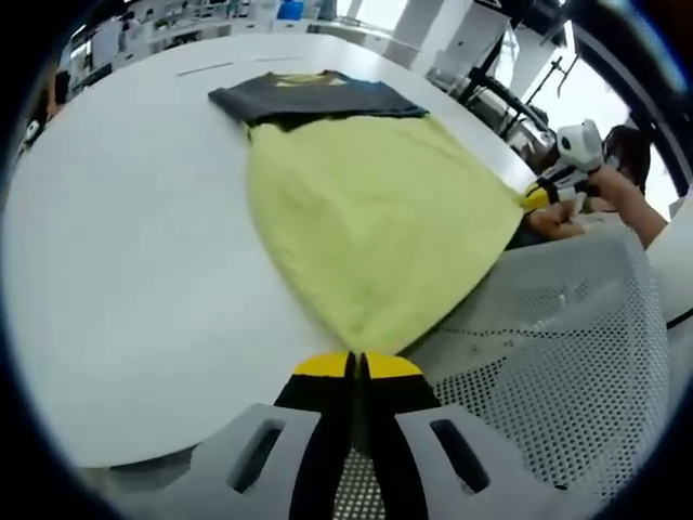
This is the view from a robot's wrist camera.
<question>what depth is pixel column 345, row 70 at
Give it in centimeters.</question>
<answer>Around 39.8 cm</answer>
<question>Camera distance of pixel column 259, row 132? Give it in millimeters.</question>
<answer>Around 185 mm</answer>
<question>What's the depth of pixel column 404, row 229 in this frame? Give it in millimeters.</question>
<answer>Around 190 mm</answer>
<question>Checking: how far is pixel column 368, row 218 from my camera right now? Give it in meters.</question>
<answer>Around 0.183 m</answer>
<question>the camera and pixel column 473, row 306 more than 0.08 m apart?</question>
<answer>Yes</answer>
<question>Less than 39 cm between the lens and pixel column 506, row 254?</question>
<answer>Yes</answer>
